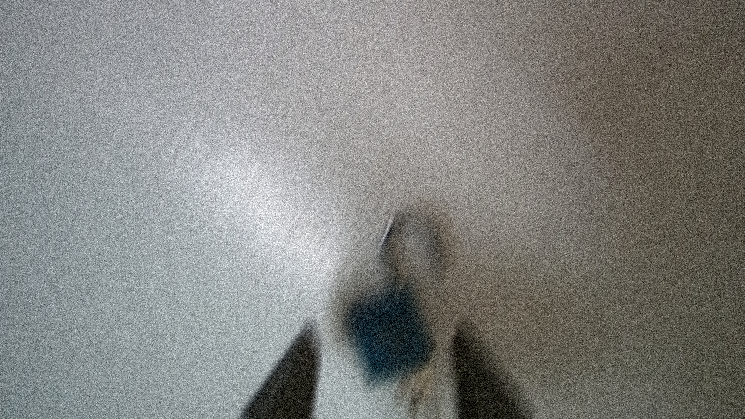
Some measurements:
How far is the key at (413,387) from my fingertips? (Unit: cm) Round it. 3
